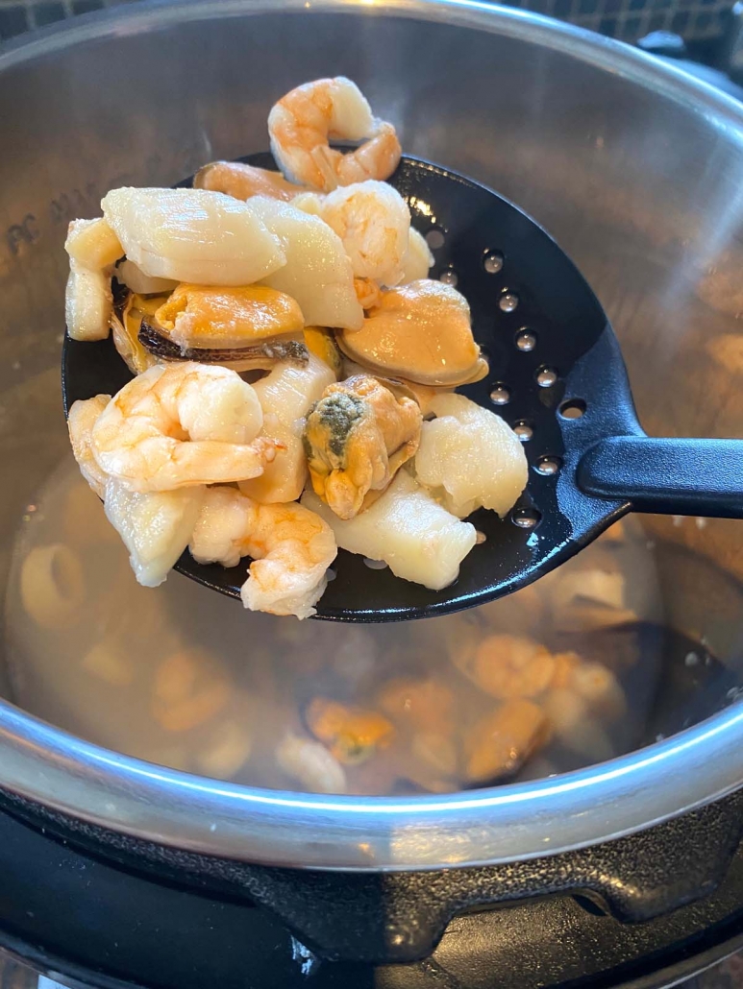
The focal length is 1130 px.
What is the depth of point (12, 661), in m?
0.292
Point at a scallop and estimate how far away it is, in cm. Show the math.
Location: (192, 234)
Edge pixels: (103, 210), (285, 260)
Size in pixels = sqrt((285 - 103)^2 + (260 - 210)^2) = 189 px
Real size: about 3.8 cm
Depth = focal length * real size / size in pixels = 1130 * 3.8 / 189 = 22.7 cm
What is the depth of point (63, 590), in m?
0.308
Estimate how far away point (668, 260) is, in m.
0.309
